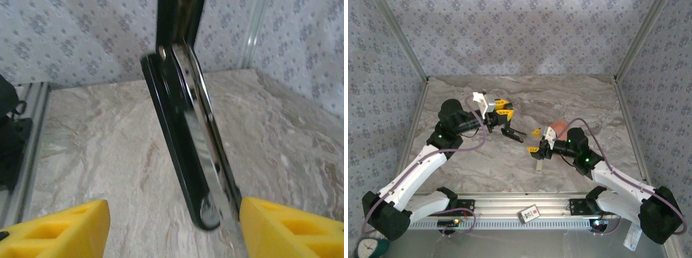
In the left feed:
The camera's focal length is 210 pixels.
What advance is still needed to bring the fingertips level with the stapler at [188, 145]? 6.2 centimeters
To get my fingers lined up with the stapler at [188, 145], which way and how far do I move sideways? Right: 1.0 centimeters
